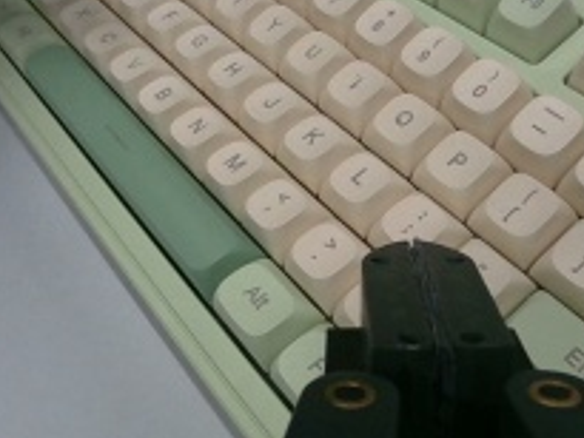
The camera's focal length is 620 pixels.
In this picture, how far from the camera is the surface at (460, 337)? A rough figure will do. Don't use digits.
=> Sixty-nine millimetres
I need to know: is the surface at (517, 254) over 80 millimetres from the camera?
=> Yes
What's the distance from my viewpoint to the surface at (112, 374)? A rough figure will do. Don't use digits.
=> One hundred seventy-two millimetres
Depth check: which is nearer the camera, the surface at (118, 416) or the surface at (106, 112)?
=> The surface at (118, 416)
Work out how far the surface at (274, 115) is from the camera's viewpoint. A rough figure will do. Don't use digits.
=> One hundred sixty-eight millimetres
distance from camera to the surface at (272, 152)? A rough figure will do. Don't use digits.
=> One hundred sixty-eight millimetres
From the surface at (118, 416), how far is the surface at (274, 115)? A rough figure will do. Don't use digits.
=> Eighty-nine millimetres
